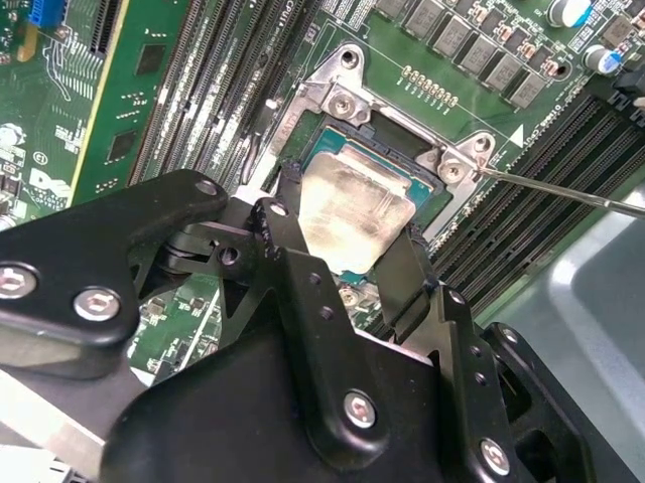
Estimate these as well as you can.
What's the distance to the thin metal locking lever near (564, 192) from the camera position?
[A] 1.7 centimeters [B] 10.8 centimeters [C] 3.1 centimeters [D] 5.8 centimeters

[B] 10.8 centimeters

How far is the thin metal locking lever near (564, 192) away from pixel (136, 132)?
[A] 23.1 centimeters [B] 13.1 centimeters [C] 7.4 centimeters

[B] 13.1 centimeters

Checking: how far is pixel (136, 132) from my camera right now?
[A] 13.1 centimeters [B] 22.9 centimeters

[A] 13.1 centimeters

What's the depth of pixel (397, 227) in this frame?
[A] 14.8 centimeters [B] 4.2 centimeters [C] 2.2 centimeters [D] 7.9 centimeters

[A] 14.8 centimeters

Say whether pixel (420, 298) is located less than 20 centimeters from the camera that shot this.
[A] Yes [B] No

[A] Yes

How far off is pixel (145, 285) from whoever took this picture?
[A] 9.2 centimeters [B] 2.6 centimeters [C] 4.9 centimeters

[A] 9.2 centimeters

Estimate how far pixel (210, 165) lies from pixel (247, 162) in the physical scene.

1.4 centimeters

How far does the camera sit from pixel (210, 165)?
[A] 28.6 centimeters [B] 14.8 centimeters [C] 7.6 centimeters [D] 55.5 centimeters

[B] 14.8 centimeters

